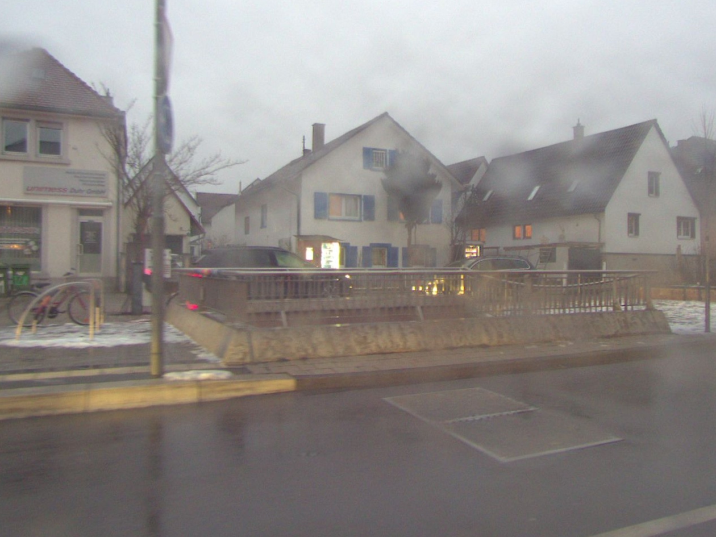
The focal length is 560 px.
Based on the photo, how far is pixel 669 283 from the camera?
19.0 m

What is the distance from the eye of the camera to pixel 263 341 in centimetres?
667

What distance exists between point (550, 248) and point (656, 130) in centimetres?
1034

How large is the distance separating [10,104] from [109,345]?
15571 millimetres

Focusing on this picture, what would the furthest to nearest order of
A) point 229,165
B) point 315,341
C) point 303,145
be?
point 303,145 > point 229,165 > point 315,341

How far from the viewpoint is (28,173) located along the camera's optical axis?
19349mm

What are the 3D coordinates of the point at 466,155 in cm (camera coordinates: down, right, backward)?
(-905, 905, -4670)

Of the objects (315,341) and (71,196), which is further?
(71,196)

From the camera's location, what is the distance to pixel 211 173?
44.8 ft

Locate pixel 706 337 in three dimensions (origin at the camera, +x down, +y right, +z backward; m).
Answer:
(1.07, 5.65, -9.23)

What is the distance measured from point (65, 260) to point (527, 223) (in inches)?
1085

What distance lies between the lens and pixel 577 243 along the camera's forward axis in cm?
3269

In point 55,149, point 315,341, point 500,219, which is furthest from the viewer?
point 500,219

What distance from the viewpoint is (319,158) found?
82.7 feet

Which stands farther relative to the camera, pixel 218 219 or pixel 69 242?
pixel 218 219

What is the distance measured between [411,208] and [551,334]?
16338 millimetres

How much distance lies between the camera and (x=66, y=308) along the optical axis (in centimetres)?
1057

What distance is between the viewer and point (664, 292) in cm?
1911

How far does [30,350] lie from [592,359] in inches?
298

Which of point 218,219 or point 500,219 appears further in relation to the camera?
point 218,219

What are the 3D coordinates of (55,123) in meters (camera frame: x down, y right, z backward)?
(-5.05, -10.92, -19.87)

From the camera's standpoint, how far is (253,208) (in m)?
31.7

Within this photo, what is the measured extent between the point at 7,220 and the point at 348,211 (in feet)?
45.1
